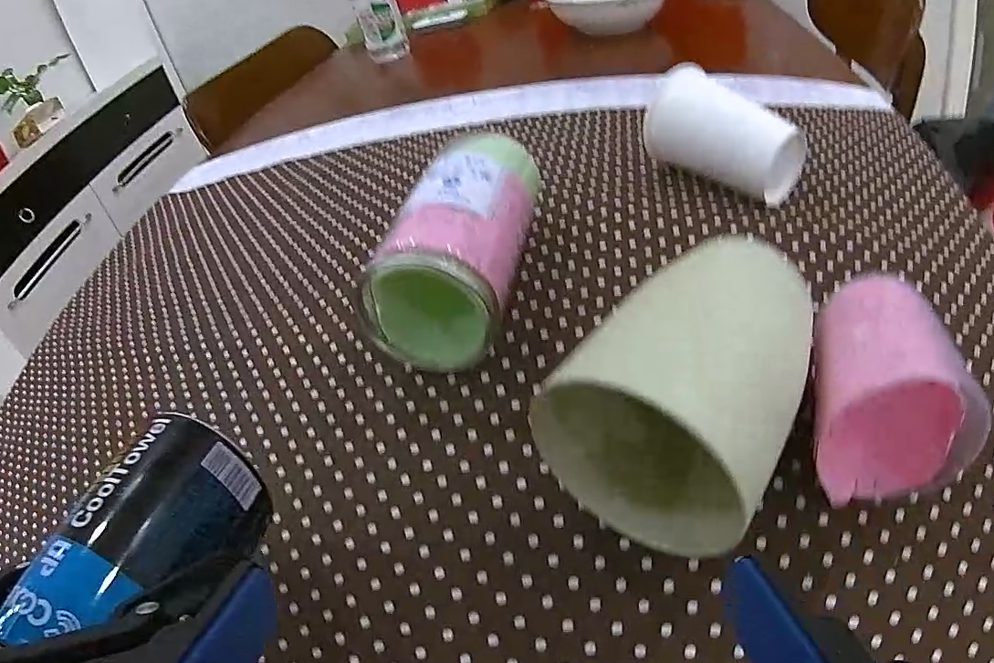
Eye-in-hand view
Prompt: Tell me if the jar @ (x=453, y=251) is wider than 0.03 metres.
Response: yes

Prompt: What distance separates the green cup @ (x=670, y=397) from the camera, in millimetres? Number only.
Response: 140

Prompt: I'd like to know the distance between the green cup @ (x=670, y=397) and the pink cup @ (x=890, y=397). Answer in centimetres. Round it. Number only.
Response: 8

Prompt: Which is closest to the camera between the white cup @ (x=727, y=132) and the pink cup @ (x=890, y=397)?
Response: pink cup

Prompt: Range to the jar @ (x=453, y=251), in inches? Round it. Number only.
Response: 9

